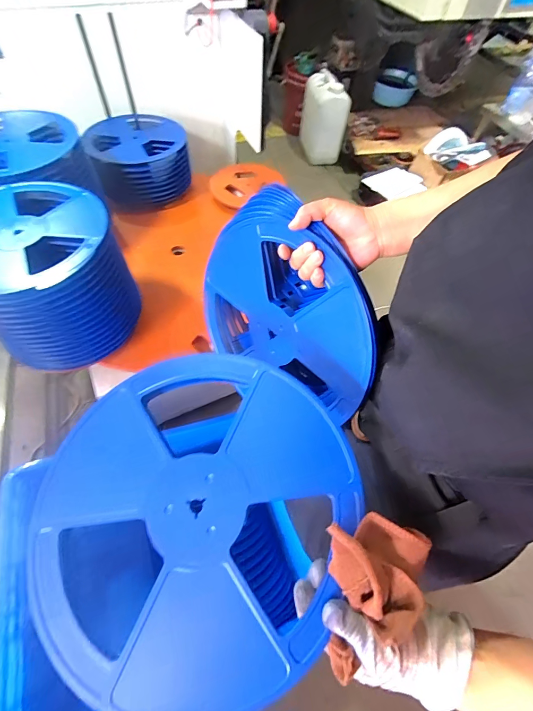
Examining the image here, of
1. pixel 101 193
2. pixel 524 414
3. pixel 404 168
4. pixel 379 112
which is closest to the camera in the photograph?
pixel 524 414

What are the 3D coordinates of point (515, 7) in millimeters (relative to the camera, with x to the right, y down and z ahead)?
(1205, -1682, 1586)

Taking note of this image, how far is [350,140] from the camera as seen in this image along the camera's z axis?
220.1cm

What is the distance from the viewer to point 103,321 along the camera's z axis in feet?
2.519

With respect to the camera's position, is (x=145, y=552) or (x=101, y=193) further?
(x=101, y=193)

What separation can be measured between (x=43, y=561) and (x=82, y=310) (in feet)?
1.645

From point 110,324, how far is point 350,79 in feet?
8.135

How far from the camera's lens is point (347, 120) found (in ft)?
7.284

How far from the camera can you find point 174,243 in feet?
3.588

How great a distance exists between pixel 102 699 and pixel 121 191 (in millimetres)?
1177

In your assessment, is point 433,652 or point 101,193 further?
point 101,193

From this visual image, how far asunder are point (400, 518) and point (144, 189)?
117.5cm

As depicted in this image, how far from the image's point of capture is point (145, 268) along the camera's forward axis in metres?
1.059

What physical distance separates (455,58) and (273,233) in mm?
2483

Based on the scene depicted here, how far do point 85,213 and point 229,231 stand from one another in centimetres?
39.7

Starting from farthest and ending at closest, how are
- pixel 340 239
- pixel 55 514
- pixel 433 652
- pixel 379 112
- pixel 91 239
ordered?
pixel 379 112 > pixel 91 239 > pixel 340 239 > pixel 55 514 > pixel 433 652

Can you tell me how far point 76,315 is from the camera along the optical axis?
2.326 feet

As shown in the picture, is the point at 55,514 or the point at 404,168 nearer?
the point at 55,514

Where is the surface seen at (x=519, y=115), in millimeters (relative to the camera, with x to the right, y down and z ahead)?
(1441, -1366, 1873)

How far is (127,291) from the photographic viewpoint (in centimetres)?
78.3

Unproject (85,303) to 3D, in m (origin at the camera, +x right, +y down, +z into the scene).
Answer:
(-0.365, -0.107, 0.701)

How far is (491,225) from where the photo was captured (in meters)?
0.236

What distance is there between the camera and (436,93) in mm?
2125
